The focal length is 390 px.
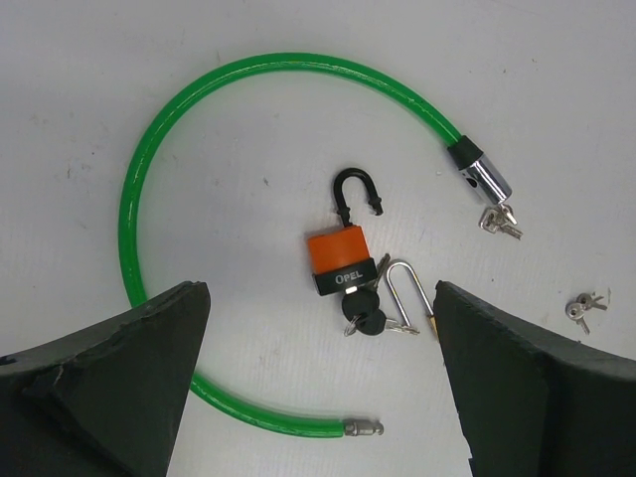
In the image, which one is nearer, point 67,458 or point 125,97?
point 67,458

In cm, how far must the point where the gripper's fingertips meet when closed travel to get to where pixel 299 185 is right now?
15.3

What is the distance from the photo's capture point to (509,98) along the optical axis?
12.24 inches

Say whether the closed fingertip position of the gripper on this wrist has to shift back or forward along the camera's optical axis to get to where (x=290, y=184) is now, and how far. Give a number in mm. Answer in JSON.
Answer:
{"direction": "forward", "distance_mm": 139}

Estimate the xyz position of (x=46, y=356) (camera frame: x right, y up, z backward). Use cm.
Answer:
(-5.4, -2.2, -7.6)

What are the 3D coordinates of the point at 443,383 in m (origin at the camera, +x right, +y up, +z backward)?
(0.106, -0.119, -0.328)

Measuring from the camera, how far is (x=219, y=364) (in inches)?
11.57

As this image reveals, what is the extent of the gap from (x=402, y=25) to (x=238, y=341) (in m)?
0.268

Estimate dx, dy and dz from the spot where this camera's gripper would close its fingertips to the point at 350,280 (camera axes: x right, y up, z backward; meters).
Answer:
(0.023, -0.009, -0.130)

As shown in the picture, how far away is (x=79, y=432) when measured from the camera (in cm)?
7.3

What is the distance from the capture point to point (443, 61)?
0.978 feet

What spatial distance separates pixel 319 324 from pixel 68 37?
0.264 meters

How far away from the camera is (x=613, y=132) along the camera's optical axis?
1.085 feet

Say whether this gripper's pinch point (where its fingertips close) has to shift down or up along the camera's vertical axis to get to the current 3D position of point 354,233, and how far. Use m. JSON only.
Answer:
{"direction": "up", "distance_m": 0.025}

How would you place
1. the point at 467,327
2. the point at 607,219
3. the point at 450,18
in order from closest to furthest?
the point at 467,327 → the point at 450,18 → the point at 607,219

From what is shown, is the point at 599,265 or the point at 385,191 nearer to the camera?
the point at 385,191

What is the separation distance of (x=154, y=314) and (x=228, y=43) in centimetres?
23.0

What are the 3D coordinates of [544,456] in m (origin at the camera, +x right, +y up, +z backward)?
(0.044, -0.042, -0.075)

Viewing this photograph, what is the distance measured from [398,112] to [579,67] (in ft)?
0.535

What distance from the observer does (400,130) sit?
0.978 ft

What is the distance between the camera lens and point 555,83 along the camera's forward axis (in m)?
0.316

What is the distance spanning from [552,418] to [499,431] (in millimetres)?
25

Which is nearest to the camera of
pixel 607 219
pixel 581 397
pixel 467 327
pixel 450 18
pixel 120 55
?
pixel 581 397

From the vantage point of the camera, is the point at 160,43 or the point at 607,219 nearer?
the point at 160,43

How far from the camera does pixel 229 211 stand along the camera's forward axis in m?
0.283

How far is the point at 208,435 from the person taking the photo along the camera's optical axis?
0.979ft

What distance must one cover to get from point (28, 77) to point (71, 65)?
1.09 inches
